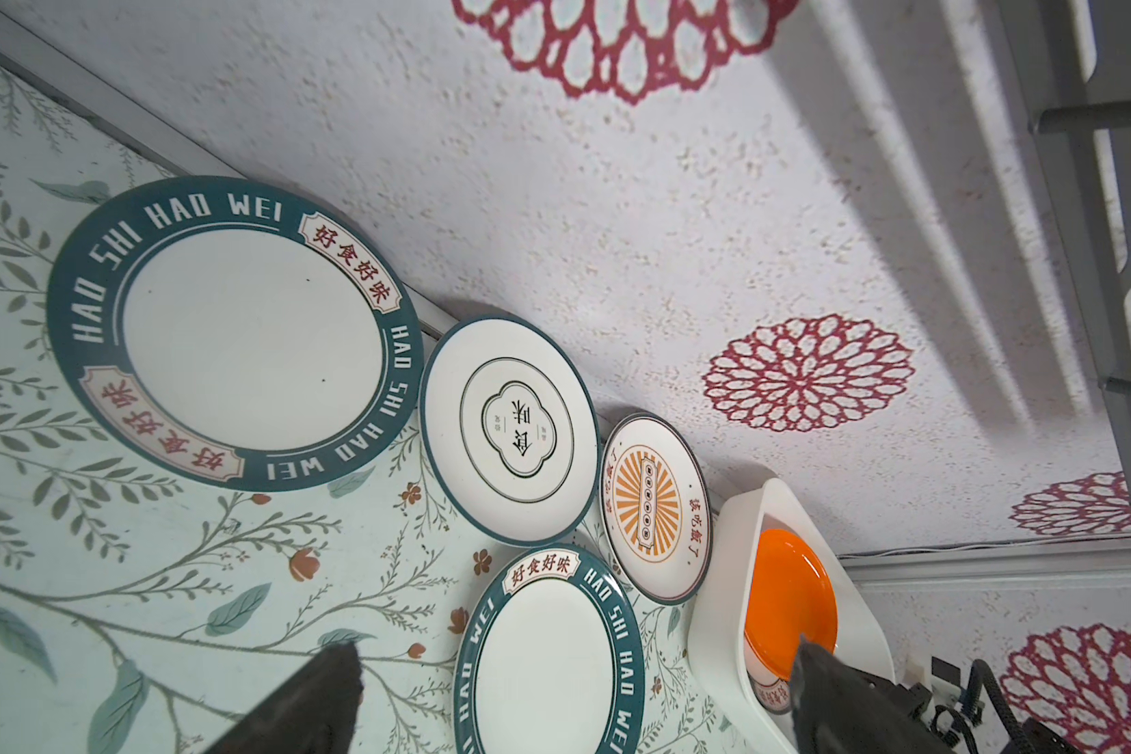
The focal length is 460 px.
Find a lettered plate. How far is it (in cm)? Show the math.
Location: (236, 331)
Edges: (199, 480), (269, 186)
Span in pixels = √((269 - 199)² + (480 - 186)²) = 302 px
Physical span ≈ 17.6 cm
Depth = focal length × physical span / span in pixels = 460 × 17.6 / 302 = 26.8 cm
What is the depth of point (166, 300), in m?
0.251
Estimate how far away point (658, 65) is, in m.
0.232
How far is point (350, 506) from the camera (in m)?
0.290
